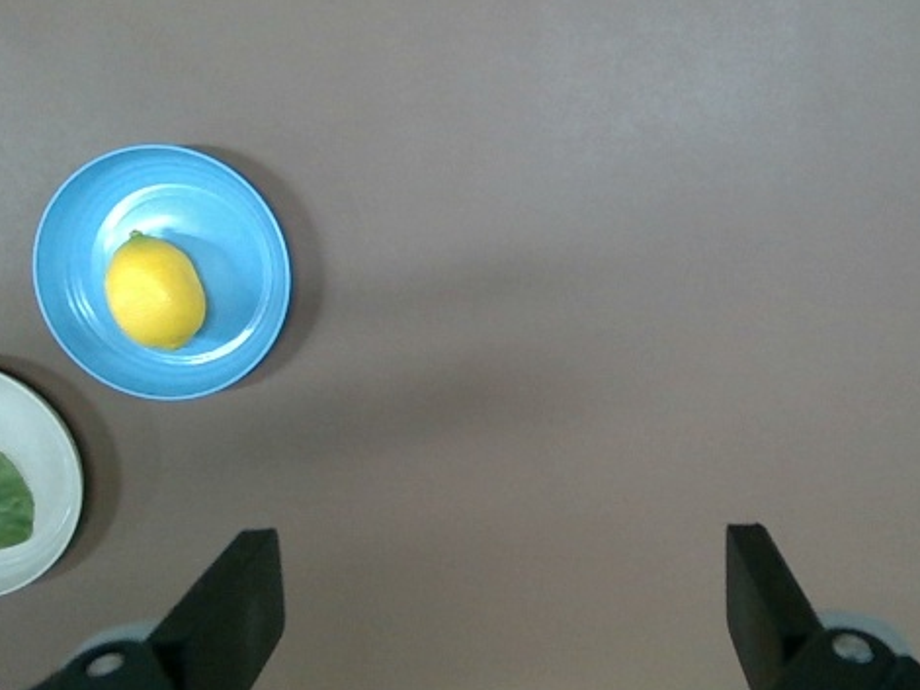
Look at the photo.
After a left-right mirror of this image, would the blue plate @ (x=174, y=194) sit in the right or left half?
right
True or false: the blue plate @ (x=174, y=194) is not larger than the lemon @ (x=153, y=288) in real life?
false
